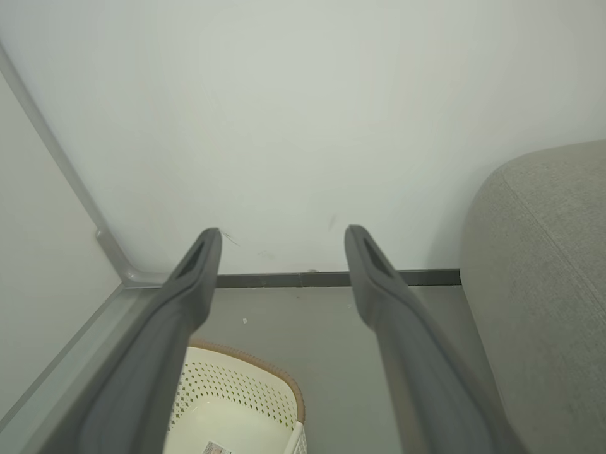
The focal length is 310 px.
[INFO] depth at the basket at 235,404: 532 mm.
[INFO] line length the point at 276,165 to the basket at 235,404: 434 mm.
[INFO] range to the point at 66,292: 633 mm.
